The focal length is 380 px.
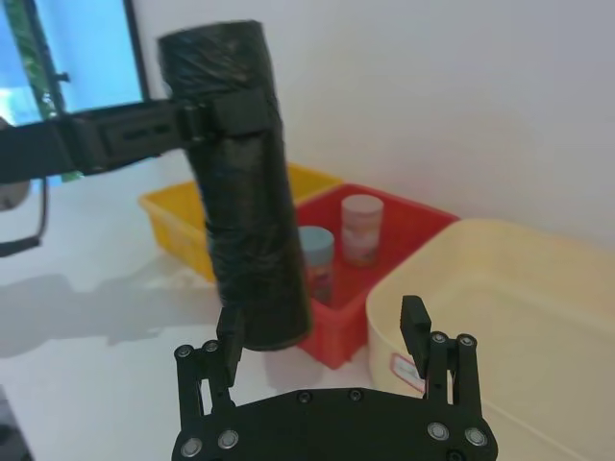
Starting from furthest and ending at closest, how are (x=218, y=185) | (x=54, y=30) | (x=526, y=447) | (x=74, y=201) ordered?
(x=54, y=30), (x=74, y=201), (x=526, y=447), (x=218, y=185)

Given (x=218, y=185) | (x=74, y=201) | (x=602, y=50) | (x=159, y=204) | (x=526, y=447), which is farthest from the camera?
(x=74, y=201)

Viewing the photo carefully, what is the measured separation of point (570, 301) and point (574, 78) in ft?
0.753

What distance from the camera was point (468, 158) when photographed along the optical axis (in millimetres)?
477

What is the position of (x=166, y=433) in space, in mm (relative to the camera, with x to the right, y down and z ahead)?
(-112, 161, 296)

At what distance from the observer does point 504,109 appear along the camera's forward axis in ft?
1.408

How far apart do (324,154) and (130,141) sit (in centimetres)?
49.1

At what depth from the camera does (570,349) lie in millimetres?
359

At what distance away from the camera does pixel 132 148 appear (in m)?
0.157

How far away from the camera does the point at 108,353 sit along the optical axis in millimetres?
364

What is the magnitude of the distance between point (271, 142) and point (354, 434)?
126 mm

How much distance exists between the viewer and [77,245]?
20.63 inches

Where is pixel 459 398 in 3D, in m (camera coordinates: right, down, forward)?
(0.052, 0.058, 0.129)

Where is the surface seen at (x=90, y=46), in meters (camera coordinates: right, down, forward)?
(-0.625, -0.528, 1.070)

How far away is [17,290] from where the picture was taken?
443 millimetres

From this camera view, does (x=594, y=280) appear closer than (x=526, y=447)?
No

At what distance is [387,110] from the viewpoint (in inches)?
20.66

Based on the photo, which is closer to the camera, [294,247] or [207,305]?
[294,247]

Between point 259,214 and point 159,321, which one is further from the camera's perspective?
point 159,321

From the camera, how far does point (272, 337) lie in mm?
201

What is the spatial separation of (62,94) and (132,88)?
646 mm

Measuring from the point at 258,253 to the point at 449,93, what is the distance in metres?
0.385

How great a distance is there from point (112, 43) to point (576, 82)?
3.376ft
